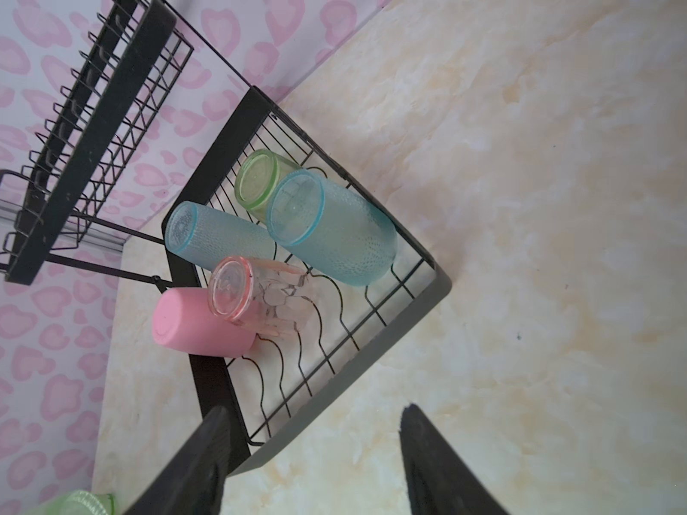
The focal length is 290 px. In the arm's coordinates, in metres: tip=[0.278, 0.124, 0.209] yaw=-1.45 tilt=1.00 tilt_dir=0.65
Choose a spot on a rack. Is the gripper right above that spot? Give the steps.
Rack: at (275, 387)
Spot straight below the gripper: (458, 394)
Error right in the image: about -0.193 m
Error up in the image: about -0.001 m
Image right, in the arm's axes = (cos(yaw), sin(yaw)) = (cos(-1.45), sin(-1.45)) = (0.121, -0.993)
Image up, in the arm's axes = (-sin(yaw), cos(yaw)) = (0.993, 0.121)
Move = error right * image right + error up * image up = -0.193 * (0.121, -0.993) + (-0.001) * (0.993, 0.121) = (-0.024, 0.192) m
New position = tip + move = (0.278, 0.124) + (-0.024, 0.192) = (0.254, 0.316) m
Distance to move = sqrt((-0.024)^2 + 0.192^2) = 0.193 m
Lined up (within 0.02 m)? 0.193 >= 0.02, so no
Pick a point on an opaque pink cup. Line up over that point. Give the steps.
Opaque pink cup: at (189, 329)
Spot straight below the gripper: (458, 394)
Error right in the image: about -0.230 m
Error up in the image: about 0.053 m
Image right, in the arm's axes = (cos(yaw), sin(yaw)) = (cos(-1.45), sin(-1.45)) = (0.121, -0.993)
Image up, in the arm's axes = (-sin(yaw), cos(yaw)) = (0.993, 0.121)
Move = error right * image right + error up * image up = -0.230 * (0.121, -0.993) + 0.053 * (0.993, 0.121) = (0.025, 0.235) m
New position = tip + move = (0.278, 0.124) + (0.025, 0.235) = (0.303, 0.359) m
Distance to move = sqrt(0.025^2 + 0.235^2) = 0.236 m
Lined up before moving (within 0.02 m)? 0.236 >= 0.02, so no
